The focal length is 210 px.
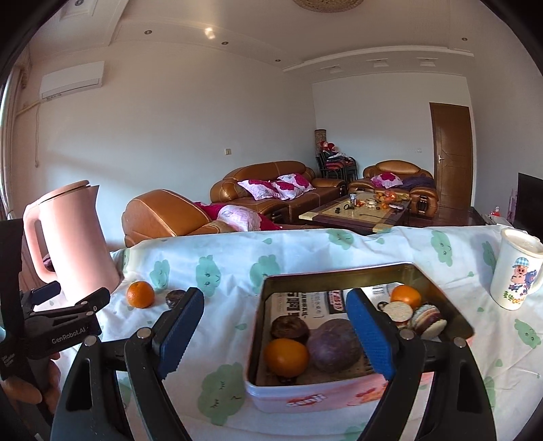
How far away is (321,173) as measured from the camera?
424.9 centimetres

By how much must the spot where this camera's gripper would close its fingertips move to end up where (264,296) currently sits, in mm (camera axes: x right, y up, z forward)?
(-12, -39, 112)

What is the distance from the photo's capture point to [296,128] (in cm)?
379.4

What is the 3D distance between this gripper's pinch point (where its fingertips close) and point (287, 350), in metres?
0.07

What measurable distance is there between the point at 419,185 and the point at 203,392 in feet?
12.18

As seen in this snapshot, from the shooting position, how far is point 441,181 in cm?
302.2

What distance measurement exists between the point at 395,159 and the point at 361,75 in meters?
1.99

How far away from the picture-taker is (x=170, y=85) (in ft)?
6.12

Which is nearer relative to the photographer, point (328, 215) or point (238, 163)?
point (328, 215)

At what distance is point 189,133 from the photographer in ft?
7.39

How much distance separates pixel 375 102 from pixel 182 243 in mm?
4591

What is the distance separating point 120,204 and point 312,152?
150.08 inches

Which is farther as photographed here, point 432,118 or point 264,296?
point 432,118

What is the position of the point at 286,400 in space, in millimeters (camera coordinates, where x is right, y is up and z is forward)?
(9, -118, 113)

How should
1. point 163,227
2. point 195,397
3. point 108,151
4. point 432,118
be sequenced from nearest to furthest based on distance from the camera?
point 195,397
point 163,227
point 108,151
point 432,118

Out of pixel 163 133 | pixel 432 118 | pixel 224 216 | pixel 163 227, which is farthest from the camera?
pixel 432 118

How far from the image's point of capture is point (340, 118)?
3875 mm

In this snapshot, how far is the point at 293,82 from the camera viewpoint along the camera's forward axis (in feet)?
11.45

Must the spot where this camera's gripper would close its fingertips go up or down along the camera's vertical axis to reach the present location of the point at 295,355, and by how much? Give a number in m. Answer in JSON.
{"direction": "down", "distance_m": 0.065}

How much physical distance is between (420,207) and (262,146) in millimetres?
2708

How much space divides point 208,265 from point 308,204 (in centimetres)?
240.2

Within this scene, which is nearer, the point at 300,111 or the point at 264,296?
the point at 264,296

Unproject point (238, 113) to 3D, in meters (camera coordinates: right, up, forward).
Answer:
(-0.538, 1.814, 2.734)

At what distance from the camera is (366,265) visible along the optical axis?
0.27 m

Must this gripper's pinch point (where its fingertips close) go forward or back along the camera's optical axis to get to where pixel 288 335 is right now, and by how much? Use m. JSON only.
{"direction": "forward", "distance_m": 0.057}

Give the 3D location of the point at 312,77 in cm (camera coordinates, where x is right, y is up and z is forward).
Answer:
(84.0, 342.7, 358.0)

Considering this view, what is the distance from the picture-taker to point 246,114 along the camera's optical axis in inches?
112.19
